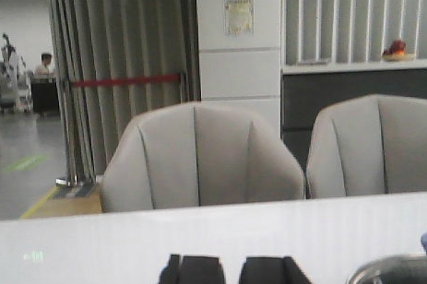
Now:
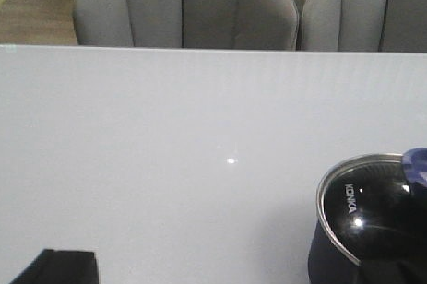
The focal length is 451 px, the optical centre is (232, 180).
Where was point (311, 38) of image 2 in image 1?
[319, 193]
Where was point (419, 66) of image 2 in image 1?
[426, 201]
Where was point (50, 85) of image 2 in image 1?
[76, 245]
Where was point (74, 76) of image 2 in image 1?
[99, 236]
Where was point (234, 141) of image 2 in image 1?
hidden
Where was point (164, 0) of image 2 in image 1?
[182, 175]
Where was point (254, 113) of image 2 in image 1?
[272, 250]
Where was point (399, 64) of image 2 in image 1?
[407, 201]
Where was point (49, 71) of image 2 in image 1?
[76, 235]
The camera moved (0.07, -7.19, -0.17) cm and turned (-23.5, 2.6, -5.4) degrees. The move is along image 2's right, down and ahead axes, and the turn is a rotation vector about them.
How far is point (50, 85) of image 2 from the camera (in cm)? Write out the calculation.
In image 1: (76, 245)
Lens distortion: small
Without the rotation = (76, 245) rotated by (23.5, -2.6, 5.4) degrees = (50, 39)
Parallax in y = 39 - 85 = -46 px
Pixels from centre = 39 - 180 = -141 px
Depth = (focal length * move down - pixels from centre * move ahead) / parallax = (451 * (-7.19) - (-141) * (-0.17)) / (-46) = (-3242.69 - 23.97) / (-46) = -3266.66 / (-46) = 71.0 cm
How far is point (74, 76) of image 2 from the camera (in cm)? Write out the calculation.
In image 1: (99, 236)
Lens distortion: small
Without the rotation = (99, 236) rotated by (23.5, -2.6, 5.4) degrees = (74, 32)
Parallax in y = 32 - 76 = -44 px
Pixels from centre = 32 - 180 = -148 px
Depth = (focal length * move down - pixels from centre * move ahead) / parallax = (451 * (-7.19) - (-148) * (-0.17)) / (-44) = (-3242.69 - 25.16) / (-44) = -3267.85 / (-44) = 74.3 cm
